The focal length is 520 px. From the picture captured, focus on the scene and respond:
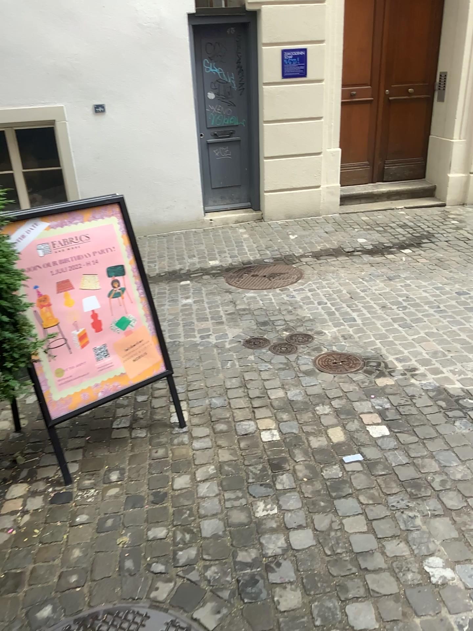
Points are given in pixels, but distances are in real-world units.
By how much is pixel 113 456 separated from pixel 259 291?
224 cm

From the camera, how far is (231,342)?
3457mm

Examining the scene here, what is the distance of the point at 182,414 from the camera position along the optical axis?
8.89ft

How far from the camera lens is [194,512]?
2.05 meters

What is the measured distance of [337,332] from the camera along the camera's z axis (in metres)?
3.49

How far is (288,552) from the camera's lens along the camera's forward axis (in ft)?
6.06

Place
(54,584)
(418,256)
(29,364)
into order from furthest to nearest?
1. (418,256)
2. (29,364)
3. (54,584)

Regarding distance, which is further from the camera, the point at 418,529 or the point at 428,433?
the point at 428,433

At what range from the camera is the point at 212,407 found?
108 inches

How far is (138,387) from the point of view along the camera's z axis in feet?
8.04

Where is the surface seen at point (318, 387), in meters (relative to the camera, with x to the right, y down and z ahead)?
(0.45, 0.43, 2.86)

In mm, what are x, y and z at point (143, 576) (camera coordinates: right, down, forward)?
(-316, 915, 1791)

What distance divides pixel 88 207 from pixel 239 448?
128 centimetres

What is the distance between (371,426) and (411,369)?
2.03ft

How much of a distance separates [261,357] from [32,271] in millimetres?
1526

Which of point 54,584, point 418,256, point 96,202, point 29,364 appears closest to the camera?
point 54,584

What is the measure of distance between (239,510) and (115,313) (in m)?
1.01

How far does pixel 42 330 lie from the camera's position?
218cm

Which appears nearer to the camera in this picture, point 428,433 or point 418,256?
point 428,433

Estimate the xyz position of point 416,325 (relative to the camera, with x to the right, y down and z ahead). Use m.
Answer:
(1.21, 0.11, 3.50)

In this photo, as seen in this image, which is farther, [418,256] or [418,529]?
[418,256]

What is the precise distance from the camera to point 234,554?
72.8 inches

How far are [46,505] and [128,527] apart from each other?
1.29ft
